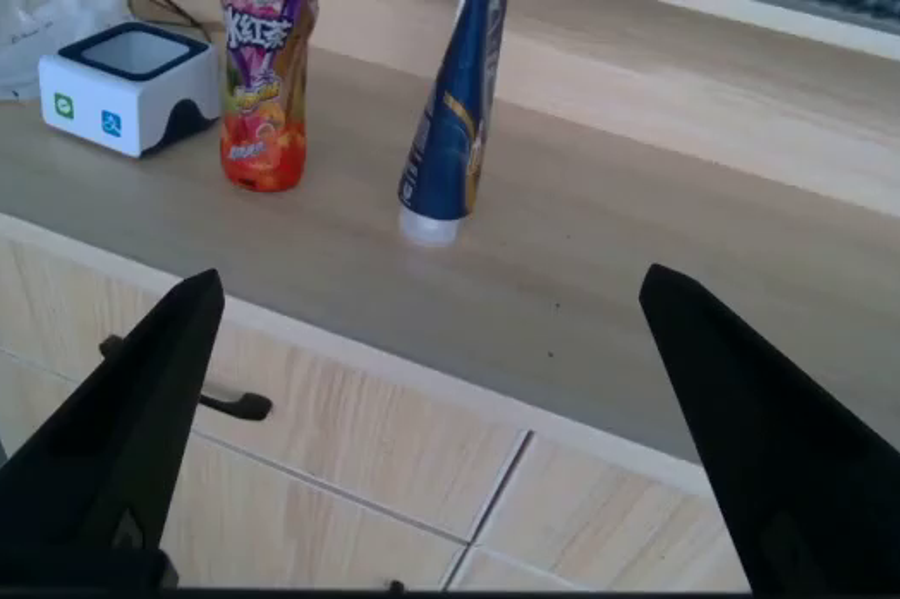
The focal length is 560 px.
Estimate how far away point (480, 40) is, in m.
0.304
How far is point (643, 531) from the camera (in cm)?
34.8
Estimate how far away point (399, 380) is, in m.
0.327
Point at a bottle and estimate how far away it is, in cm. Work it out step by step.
Location: (265, 86)
Endpoints: (228, 95), (305, 96)
Span in the image = sqrt((305 - 228)^2 + (96 - 95)^2) = 77 px
Physical span ≈ 5.5 cm
Depth = focal length * physical span / span in the image = 560 * 5.5 / 77 = 40.0 cm
